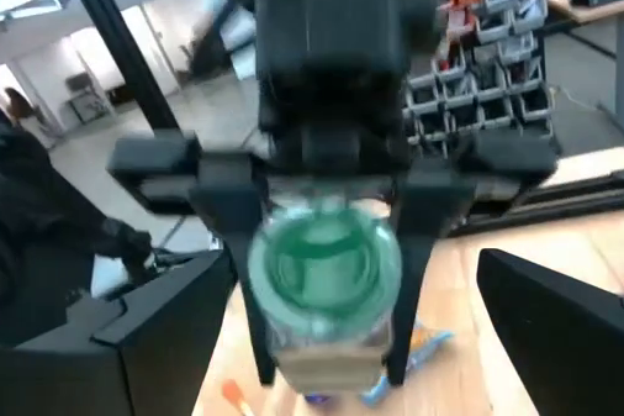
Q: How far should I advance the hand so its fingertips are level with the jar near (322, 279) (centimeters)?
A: 0.6cm forward.
